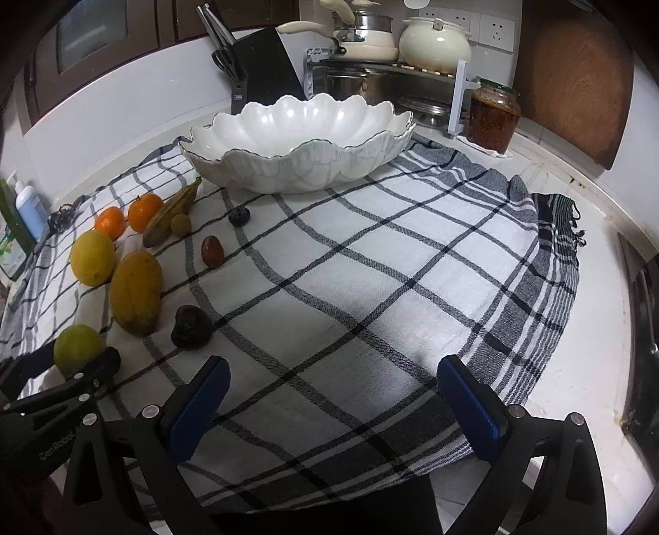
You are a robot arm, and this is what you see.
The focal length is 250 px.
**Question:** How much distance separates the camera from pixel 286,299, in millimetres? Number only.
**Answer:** 171

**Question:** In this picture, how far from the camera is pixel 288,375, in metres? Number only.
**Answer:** 0.143

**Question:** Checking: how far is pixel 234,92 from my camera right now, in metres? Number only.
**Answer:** 0.417

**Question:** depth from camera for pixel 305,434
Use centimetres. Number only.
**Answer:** 12.5

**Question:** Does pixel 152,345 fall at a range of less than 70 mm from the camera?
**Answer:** No

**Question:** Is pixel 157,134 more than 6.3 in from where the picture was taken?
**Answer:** Yes

